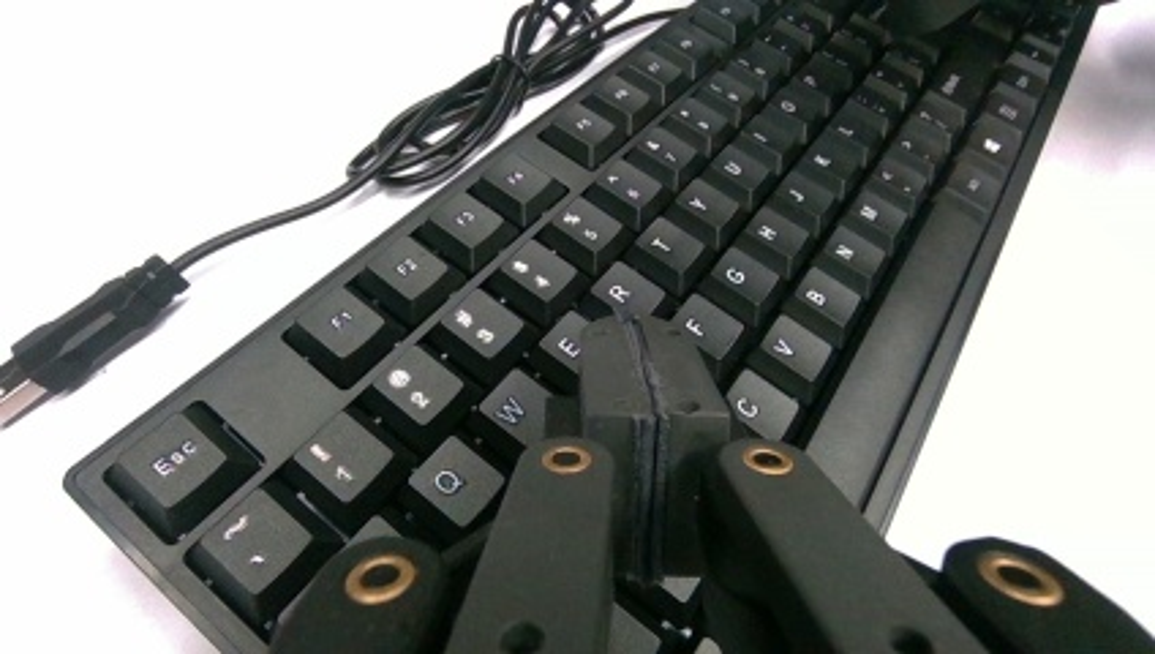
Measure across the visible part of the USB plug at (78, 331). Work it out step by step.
Real span ~ 1.2 cm
Edges: (68, 315), (99, 362)
Apparent span = sqrt((99 - 68)**2 + (362 - 315)**2) = 56 px
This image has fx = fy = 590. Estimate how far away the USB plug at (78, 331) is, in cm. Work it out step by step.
Depth = focal length * real span / apparent span = 590 * 1.2 / 56 = 12.6 cm
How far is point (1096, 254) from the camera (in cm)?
19.3
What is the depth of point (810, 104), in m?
0.186
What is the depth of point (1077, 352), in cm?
17.0
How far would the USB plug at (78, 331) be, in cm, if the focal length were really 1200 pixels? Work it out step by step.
Depth = focal length * real span / apparent span = 1200 * 1.2 / 56 = 25.7 cm
